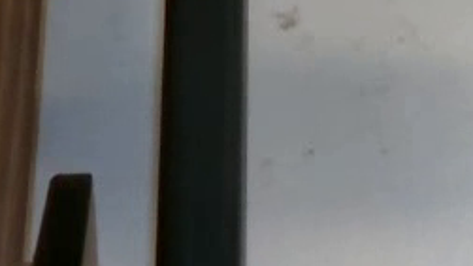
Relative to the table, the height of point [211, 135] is 6 centimetres.
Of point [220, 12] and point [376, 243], point [220, 12] is higher.
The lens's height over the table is 26 centimetres.
